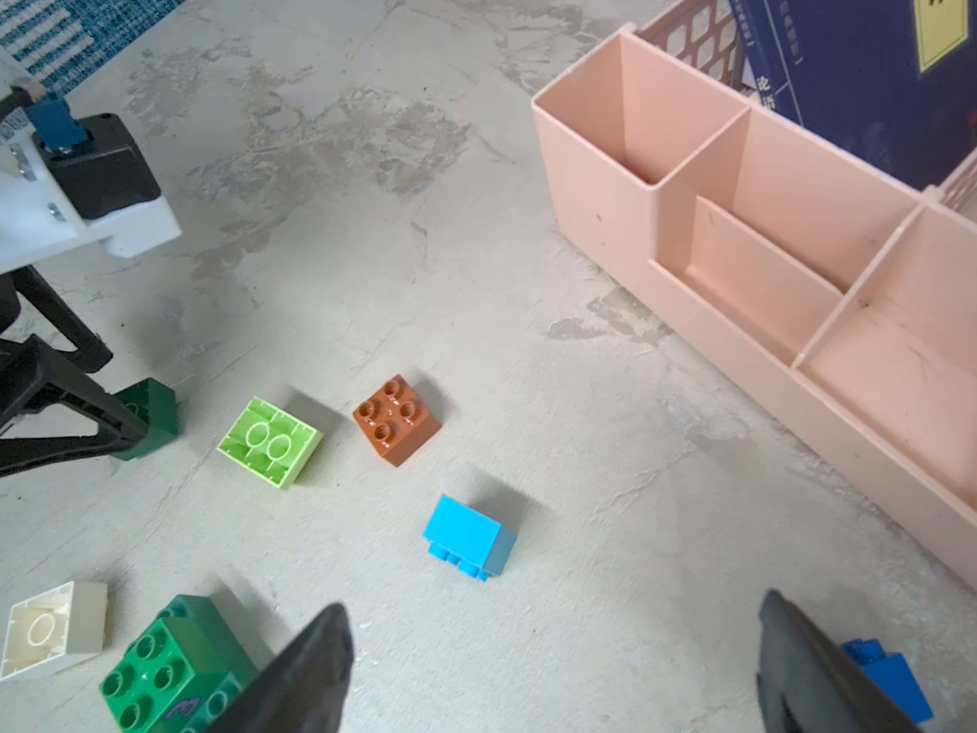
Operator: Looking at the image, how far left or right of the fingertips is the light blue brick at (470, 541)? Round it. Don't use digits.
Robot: Four centimetres to the left
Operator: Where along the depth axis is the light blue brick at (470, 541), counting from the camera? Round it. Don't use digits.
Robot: Twenty-two centimetres
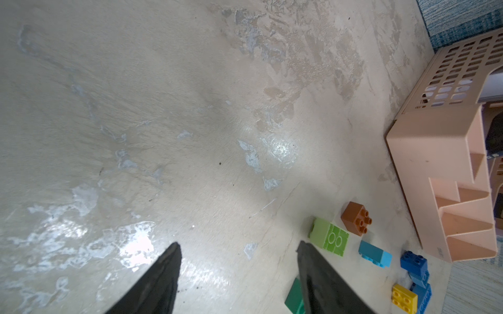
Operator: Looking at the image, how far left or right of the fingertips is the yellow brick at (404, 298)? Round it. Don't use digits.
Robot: Thirty centimetres to the right
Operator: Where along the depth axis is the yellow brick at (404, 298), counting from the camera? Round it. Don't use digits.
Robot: Thirty-three centimetres
